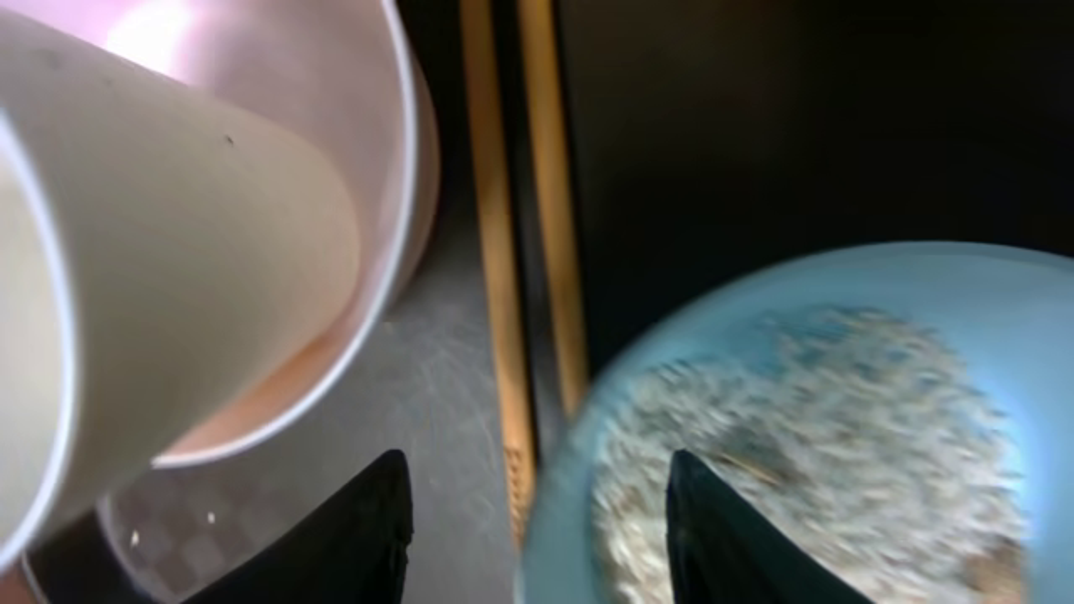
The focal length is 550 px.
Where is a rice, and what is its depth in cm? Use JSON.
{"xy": [841, 420], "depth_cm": 12.6}
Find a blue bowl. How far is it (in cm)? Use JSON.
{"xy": [967, 307], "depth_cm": 11.7}
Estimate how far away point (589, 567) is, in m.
0.141
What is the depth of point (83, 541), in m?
0.167
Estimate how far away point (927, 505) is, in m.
0.126
